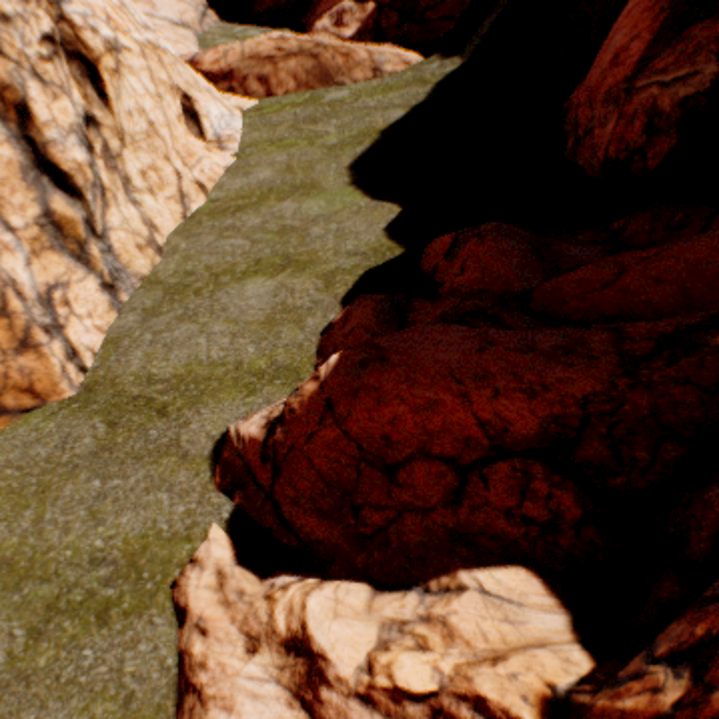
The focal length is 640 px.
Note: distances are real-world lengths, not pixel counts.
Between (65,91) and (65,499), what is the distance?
709 cm

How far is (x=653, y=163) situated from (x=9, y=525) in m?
10.5

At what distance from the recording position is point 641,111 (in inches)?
407

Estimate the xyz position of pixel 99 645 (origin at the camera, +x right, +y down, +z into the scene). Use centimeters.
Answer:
(-259, 286, 615)

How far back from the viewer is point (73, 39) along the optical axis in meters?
11.7

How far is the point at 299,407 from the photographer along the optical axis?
7379 mm

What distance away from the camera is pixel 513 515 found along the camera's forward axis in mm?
6379

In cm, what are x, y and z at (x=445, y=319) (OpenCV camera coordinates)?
(109, -48, 823)

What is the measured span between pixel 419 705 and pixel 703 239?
6183mm

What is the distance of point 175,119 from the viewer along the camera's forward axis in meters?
14.2

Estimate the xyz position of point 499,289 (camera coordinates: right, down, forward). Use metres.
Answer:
(1.92, -0.93, 8.94)

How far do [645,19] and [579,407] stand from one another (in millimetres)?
8104

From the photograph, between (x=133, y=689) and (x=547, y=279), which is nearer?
(x=133, y=689)

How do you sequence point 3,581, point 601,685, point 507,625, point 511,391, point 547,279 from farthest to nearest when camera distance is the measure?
point 547,279 > point 3,581 > point 511,391 > point 507,625 > point 601,685

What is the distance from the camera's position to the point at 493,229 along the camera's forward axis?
1006 cm

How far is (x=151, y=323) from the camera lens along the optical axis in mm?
10575

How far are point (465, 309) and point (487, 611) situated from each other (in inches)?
165

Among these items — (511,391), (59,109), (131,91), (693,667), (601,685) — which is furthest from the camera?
(131,91)

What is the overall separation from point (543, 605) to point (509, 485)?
1.19m

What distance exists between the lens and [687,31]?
10273mm

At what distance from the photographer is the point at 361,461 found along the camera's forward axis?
22.7ft

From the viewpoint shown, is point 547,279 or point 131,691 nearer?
point 131,691

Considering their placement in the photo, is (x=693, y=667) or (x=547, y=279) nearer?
(x=693, y=667)
